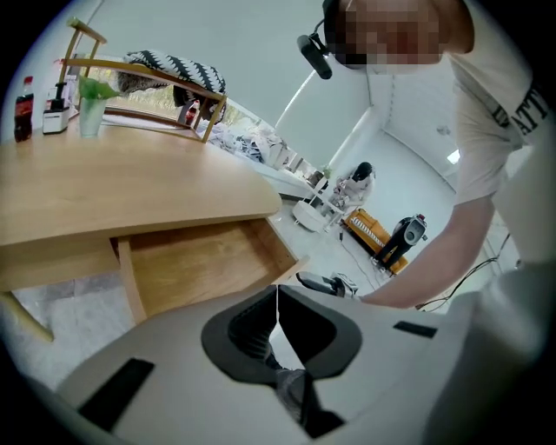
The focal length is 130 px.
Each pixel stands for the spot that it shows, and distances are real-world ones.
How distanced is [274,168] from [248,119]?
1.966 feet

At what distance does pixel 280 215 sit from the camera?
152.5 cm

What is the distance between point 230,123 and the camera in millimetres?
1160

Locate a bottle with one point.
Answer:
(24,109)

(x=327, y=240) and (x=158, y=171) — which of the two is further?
(x=327, y=240)

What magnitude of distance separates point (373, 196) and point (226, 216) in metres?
3.815

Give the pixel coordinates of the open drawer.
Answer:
[200,265]

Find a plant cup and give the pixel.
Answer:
(91, 109)

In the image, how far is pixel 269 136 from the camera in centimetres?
113.6

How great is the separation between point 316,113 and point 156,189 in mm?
1904

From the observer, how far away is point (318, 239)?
1.594 meters

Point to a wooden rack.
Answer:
(121,65)

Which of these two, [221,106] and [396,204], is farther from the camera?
[396,204]

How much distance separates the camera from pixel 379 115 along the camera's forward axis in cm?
191.6

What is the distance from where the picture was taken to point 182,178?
0.232 metres

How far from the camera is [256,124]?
1145 mm

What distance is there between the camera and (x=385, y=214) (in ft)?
9.294

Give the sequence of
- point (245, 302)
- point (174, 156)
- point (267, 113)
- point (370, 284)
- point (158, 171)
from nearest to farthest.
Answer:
point (245, 302)
point (158, 171)
point (174, 156)
point (267, 113)
point (370, 284)

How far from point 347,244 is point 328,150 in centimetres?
172.3

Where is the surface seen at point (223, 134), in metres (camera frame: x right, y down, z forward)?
(-0.410, -0.671, 0.861)

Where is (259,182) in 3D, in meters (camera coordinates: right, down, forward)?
(-0.068, -0.151, 0.489)
